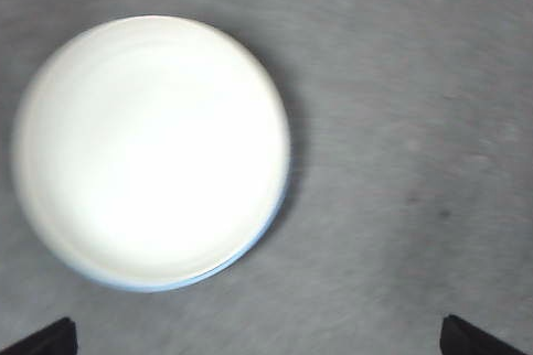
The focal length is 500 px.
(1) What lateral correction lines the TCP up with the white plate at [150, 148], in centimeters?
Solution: Left: 8.5 cm
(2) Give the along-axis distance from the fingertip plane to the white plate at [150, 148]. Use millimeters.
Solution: 280 mm
